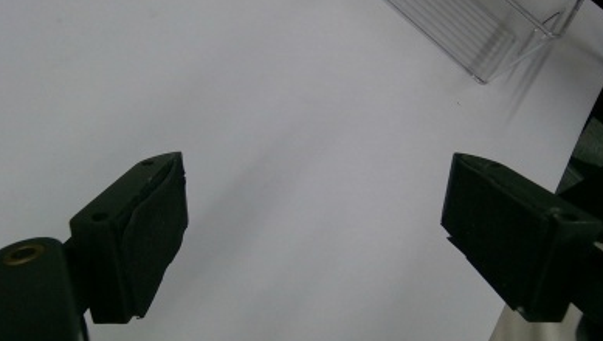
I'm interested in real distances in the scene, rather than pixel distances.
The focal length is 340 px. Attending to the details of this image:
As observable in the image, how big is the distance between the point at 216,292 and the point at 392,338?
0.125m

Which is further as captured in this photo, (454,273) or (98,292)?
(454,273)

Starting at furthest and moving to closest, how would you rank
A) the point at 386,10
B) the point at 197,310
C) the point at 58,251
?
the point at 386,10, the point at 197,310, the point at 58,251

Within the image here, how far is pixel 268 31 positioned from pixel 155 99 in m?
0.112

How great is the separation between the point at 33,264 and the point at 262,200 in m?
0.177

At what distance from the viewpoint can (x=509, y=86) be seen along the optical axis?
13.68 inches

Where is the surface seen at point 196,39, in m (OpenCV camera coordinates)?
(-0.083, -0.103, 0.263)

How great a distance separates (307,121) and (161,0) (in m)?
0.151

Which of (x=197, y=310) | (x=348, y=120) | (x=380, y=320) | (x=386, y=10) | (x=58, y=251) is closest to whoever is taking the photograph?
(x=58, y=251)

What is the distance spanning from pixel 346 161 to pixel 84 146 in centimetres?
18.4

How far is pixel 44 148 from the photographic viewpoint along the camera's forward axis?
20.8 cm

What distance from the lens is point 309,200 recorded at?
9.70 inches

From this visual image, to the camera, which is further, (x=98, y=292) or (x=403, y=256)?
(x=403, y=256)

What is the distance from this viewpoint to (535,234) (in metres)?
0.070

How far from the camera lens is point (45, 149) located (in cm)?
20.8

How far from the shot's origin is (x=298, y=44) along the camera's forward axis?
289 millimetres

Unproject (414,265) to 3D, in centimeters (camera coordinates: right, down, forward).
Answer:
(8.5, 7.2, 25.4)

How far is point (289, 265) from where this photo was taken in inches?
8.95

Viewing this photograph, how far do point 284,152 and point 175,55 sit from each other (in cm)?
11.1

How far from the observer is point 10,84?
0.214 meters

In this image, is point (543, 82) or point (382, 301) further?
point (543, 82)

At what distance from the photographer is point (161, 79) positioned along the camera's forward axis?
0.802 ft

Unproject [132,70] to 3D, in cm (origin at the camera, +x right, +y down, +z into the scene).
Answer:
(-12.2, -7.2, 24.0)
